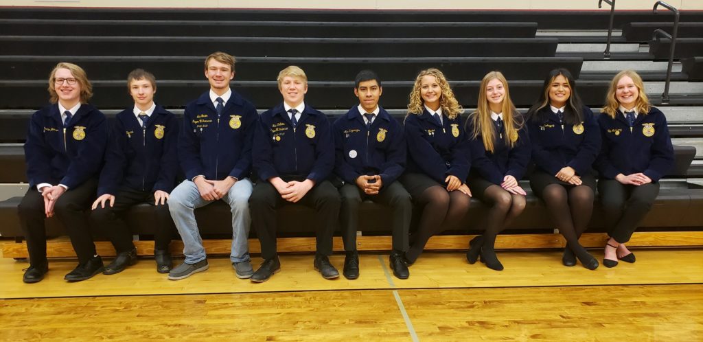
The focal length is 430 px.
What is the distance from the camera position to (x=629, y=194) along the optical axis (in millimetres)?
2084

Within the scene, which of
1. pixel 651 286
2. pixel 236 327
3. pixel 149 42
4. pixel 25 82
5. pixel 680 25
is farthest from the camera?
pixel 680 25

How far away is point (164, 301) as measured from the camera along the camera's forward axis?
5.37 ft

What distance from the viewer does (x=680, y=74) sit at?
10.6 ft

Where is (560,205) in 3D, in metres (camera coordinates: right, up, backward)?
(0.97, -0.16, -1.99)

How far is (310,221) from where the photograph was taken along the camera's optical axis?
2.05m

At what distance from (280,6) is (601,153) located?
126 inches

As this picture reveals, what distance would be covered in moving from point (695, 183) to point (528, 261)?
1293 millimetres

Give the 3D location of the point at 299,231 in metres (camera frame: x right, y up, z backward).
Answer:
(-0.25, -0.29, -2.07)

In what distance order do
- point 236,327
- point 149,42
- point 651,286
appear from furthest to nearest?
point 149,42 > point 651,286 > point 236,327

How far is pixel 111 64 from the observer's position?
9.50 feet

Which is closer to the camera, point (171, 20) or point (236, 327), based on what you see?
point (236, 327)

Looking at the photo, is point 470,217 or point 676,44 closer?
point 470,217

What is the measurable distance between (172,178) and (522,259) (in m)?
1.73

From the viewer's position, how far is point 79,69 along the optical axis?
6.55 ft

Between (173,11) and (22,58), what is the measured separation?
4.51 feet

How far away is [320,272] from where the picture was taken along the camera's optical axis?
1.91m

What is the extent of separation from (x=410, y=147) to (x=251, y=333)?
45.3 inches

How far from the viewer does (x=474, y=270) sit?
1.96 meters

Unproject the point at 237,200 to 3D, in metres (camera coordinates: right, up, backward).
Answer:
(-0.49, -0.13, -1.87)

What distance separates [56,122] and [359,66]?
71.9 inches

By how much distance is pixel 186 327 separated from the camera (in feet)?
4.71

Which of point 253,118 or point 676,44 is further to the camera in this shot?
point 676,44
